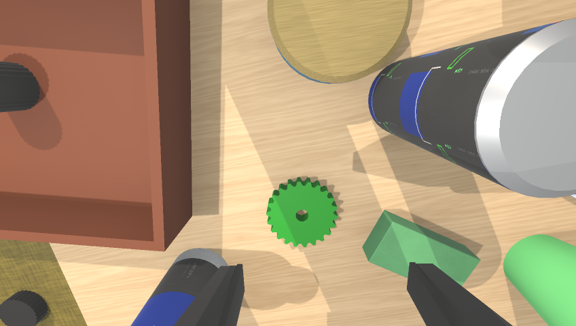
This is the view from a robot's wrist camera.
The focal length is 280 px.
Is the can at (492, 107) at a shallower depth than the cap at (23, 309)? Yes.
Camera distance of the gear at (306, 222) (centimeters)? 22.4 centimeters.
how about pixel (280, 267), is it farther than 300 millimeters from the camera No.
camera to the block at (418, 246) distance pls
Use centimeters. 21.7 centimeters.
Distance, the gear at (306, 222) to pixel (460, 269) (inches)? 4.9 inches.
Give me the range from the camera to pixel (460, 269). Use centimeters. 22.1 centimeters.
